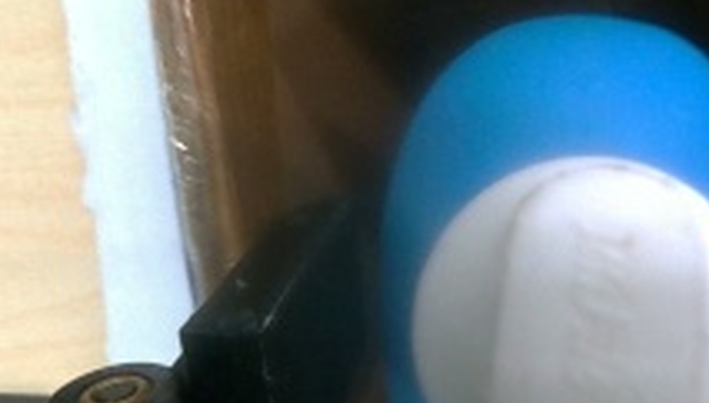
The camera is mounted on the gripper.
Depth estimate for the spot at pixel (18, 304), please. Measure in cm. Leave out the unit.
32.8
Tell me whether the spot at pixel (441, 4) is closer to the camera than the spot at pixel (54, 138). Write 1 for yes and 0 for no.
1
What's the distance to the spot at pixel (304, 101) from the camera position? Measure in cm. Leave out the unit.
13.8
From where this photo was taken, how far away is the spot at pixel (247, 371)? Measure in cm. Leave out the unit.
7.2
Please report the distance between the lens and the spot at pixel (241, 358). Measure in cm. Leave out the unit.
7.2
What's the range from the camera to the spot at pixel (394, 24)? Measure in cm. Leave out the unit.
20.4
